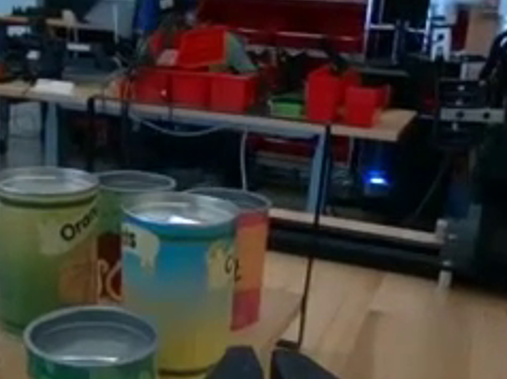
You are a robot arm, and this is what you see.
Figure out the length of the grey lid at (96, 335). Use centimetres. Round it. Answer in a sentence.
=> Measured end to end, the grey lid at (96, 335) is approximately 6 cm.
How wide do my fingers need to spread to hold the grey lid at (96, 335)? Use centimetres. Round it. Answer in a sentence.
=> In reality, the grey lid at (96, 335) is 3 cm wide.
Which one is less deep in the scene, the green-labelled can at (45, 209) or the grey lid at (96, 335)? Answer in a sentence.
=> Of the green-labelled can at (45, 209) and the grey lid at (96, 335), nearest the camera position is the grey lid.
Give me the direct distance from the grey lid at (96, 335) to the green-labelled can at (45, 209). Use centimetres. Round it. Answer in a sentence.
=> The distance separating the grey lid at (96, 335) and the green-labelled can at (45, 209) is roughly 10 cm.
